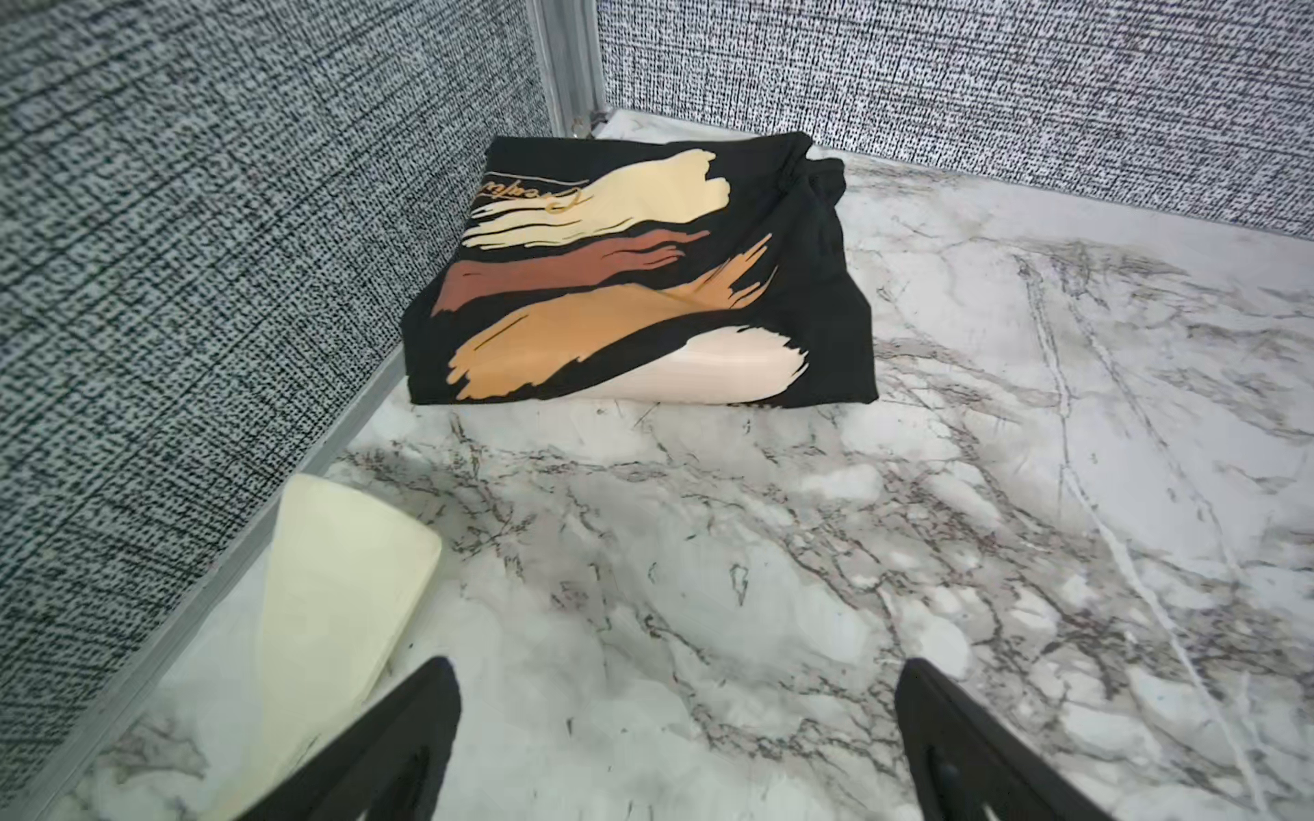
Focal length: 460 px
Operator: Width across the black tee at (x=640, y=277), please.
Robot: around 9.6 inches
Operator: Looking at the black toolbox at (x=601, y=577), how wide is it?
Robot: The camera can't see the black toolbox from here.
